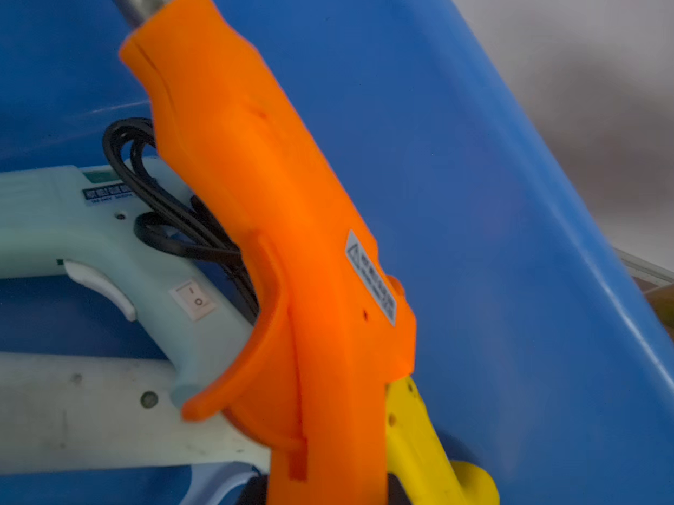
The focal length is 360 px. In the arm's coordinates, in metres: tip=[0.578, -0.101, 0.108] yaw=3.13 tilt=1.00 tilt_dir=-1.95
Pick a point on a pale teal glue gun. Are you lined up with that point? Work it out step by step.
Pale teal glue gun: pixel (30, 223)
Where the gripper would land if lowered straight down: (246, 474)
Error right in the image ≈ -0.085 m
Error up in the image ≈ 0.073 m
Image right, in the arm's axes = (cos(yaw), sin(yaw)) = (cos(3.13), sin(3.13)) = (-1.000, 0.012)
Image up, in the arm's axes = (-sin(yaw), cos(yaw)) = (-0.012, -1.000)
Move = error right · image right + error up · image up = -0.085 · (-1.000, 0.012) + 0.073 · (-0.012, -1.000) = (0.084, -0.074) m
Target = tip + move = (0.578, -0.101) + (0.084, -0.074) = (0.662, -0.175) m
Distance to move = √(0.084² + (-0.074)²) = 0.112 m
Lined up (within 0.02 m)? 0.112 ≥ 0.02, so no
